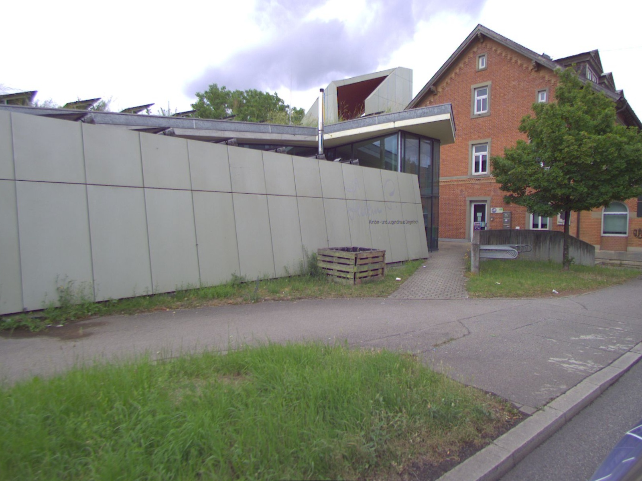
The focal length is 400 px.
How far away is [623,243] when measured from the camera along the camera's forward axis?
19.4 metres

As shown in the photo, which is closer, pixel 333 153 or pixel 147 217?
pixel 147 217

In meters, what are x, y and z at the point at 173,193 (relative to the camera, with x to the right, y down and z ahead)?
(-3.00, -0.93, 8.10)

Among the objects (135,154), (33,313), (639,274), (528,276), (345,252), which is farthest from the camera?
(639,274)

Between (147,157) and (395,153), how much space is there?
9990 millimetres

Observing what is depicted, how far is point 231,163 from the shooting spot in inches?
363

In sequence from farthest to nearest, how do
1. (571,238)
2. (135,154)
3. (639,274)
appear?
(571,238) > (639,274) > (135,154)

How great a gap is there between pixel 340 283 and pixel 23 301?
6066 millimetres

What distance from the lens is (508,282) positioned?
10543 millimetres

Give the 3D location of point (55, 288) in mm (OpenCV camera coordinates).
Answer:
(-4338, 750, 6481)

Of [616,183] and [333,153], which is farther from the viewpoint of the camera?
[333,153]

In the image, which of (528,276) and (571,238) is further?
(571,238)

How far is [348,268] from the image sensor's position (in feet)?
32.4

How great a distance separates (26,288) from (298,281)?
198 inches

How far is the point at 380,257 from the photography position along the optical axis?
1061 centimetres

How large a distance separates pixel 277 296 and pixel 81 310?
3.45 metres

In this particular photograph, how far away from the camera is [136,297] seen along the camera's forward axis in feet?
23.5

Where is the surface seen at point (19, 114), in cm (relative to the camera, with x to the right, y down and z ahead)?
(-488, -197, 641)

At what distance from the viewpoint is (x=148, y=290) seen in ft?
24.7

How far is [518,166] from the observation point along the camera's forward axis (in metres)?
14.1

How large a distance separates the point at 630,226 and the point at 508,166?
351 inches

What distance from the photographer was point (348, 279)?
32.4ft

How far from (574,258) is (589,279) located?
6.65m
